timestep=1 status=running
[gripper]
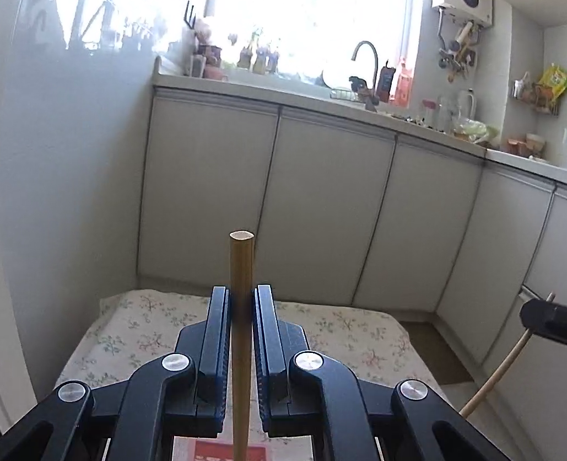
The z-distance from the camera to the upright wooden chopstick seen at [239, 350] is 5 in.
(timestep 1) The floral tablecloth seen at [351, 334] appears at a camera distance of 26 in.
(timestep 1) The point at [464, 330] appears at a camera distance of 45 in.
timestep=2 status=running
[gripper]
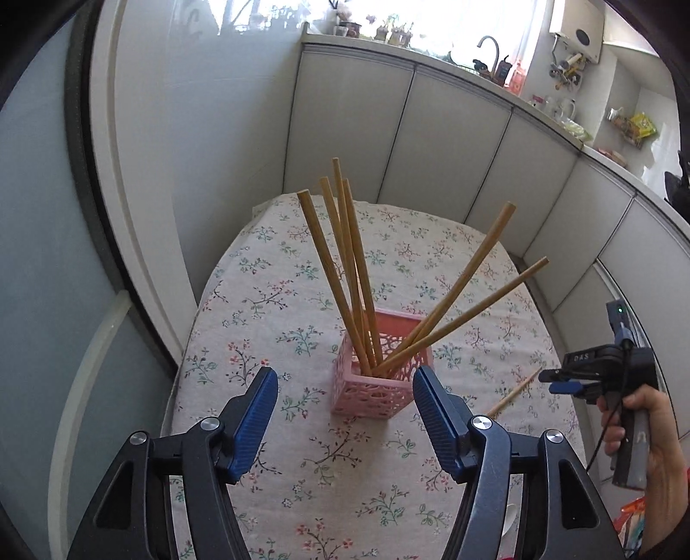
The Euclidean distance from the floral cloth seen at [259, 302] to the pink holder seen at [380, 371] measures 8 in.
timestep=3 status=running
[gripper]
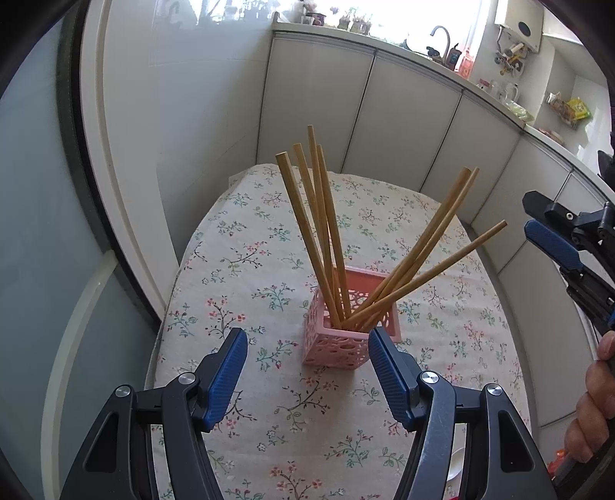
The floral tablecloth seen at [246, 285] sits 12 in from the camera.
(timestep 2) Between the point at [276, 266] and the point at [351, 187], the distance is 30 in.
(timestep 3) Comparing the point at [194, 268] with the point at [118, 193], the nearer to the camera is the point at [118, 193].
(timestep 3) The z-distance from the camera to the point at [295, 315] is 12 in.
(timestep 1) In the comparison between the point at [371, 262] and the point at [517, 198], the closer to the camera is the point at [517, 198].
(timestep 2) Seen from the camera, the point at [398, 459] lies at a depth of 10 in.
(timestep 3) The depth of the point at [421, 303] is 14 in.
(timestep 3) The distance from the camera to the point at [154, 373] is 8 in.
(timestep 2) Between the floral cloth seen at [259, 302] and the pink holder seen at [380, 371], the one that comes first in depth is the pink holder.
